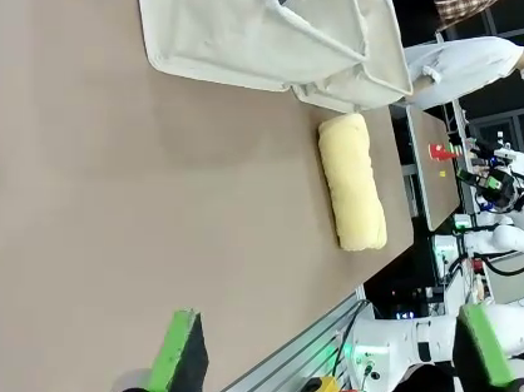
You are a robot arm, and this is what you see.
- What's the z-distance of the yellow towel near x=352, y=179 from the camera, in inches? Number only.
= 27
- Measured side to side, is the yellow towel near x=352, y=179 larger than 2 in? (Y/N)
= Y
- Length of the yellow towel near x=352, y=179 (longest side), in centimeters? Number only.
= 21
